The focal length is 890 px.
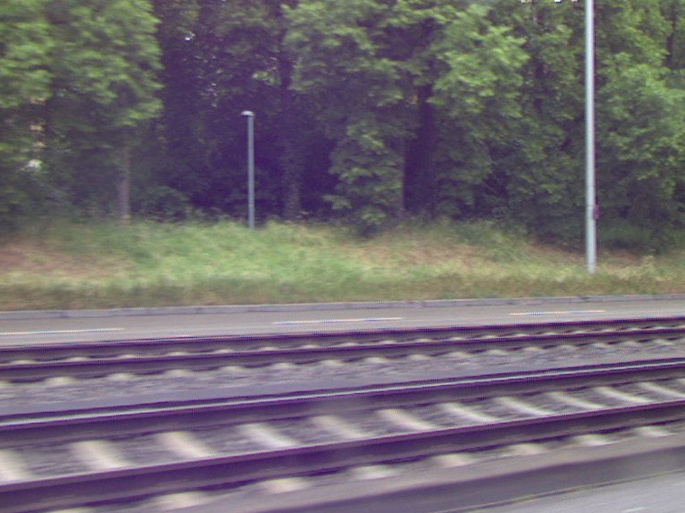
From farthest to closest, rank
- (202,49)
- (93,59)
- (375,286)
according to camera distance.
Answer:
(202,49)
(375,286)
(93,59)

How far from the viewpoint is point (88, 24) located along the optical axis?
19.9 m

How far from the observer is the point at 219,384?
321 inches

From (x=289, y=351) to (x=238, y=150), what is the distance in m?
24.8

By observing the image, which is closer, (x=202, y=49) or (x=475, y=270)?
(x=475, y=270)

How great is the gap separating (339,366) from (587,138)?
20.8 m

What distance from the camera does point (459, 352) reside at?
11.3 meters

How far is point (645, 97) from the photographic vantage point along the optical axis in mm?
28499

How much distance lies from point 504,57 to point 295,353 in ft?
54.5

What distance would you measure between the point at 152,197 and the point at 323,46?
828cm

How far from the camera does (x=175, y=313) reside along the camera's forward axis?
17.0m

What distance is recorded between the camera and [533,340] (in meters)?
12.7

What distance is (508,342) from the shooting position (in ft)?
40.8

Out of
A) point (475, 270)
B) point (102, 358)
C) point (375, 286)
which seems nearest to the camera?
point (102, 358)

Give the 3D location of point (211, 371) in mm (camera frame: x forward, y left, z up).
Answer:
(9103, 1361, -1138)

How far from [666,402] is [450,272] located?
55.2 ft

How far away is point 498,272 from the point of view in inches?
995

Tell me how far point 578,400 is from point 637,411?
862 mm

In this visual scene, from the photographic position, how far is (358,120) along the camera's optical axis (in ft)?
86.3

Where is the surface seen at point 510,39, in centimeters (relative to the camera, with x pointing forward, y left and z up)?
(2513, -465, 584)

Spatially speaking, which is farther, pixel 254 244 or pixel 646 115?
pixel 646 115

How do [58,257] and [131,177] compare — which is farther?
[131,177]

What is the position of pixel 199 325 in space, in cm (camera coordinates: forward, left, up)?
(1432, 234, -108)
